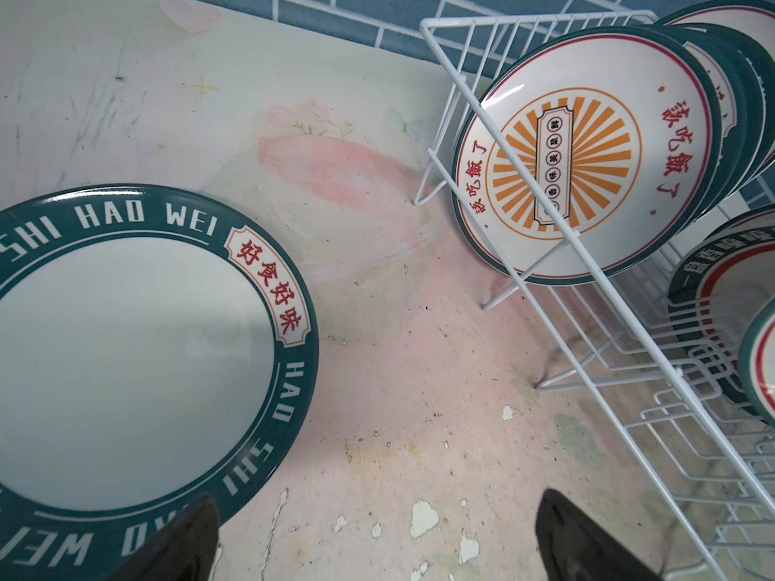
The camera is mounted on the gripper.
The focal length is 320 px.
Depth reading at the green-rimmed white plate at x=589, y=115? 25.6 cm
Measured only along the gripper's pointing direction, how far away from the fingertips is the rack at x=696, y=463? 14.5 cm
Which horizontal and vertical shift centers the end effector on the green-rimmed white plate at x=589, y=115? 17.2 cm right; 10.5 cm up
Is the rack at x=696, y=463 sitting left or right of the fingertips? right
